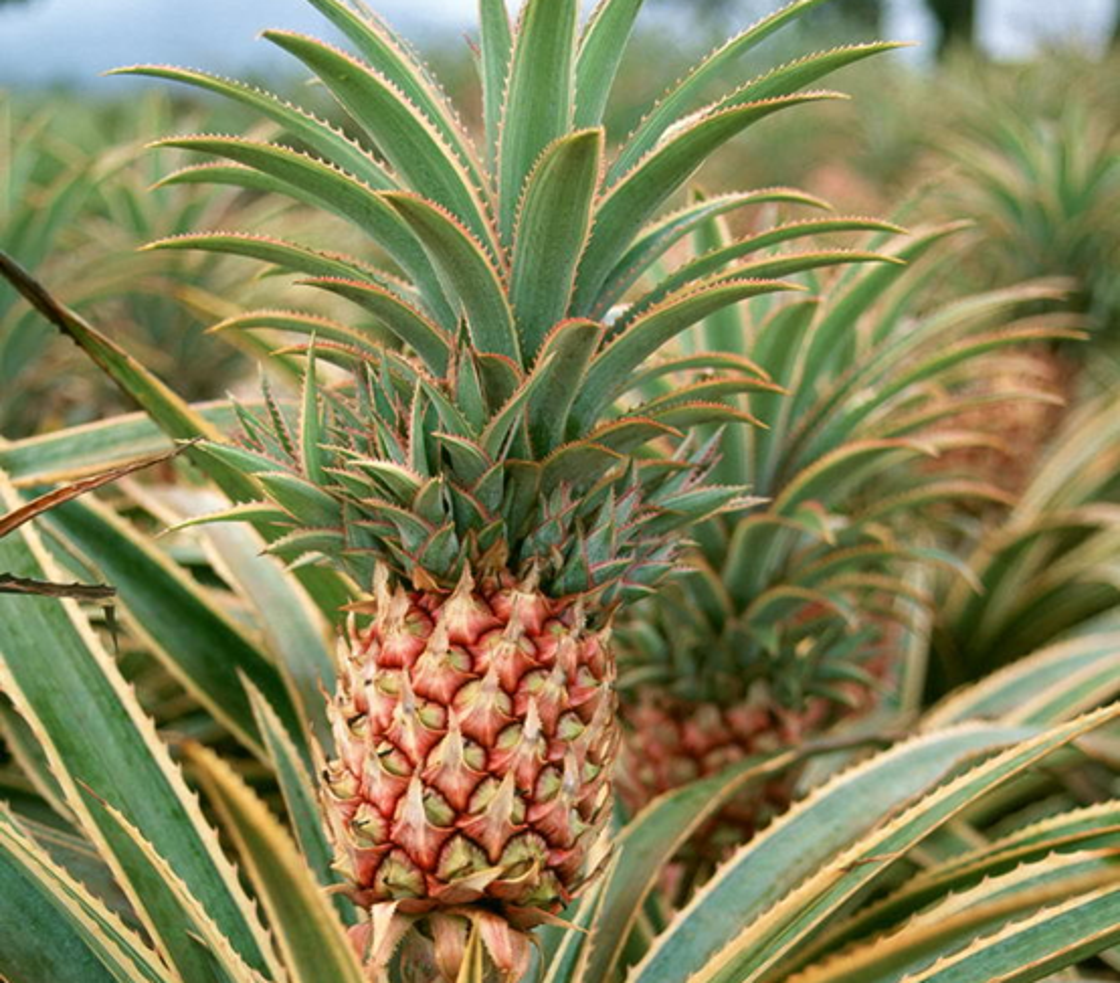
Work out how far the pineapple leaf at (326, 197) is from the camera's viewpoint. 56.8 centimeters.
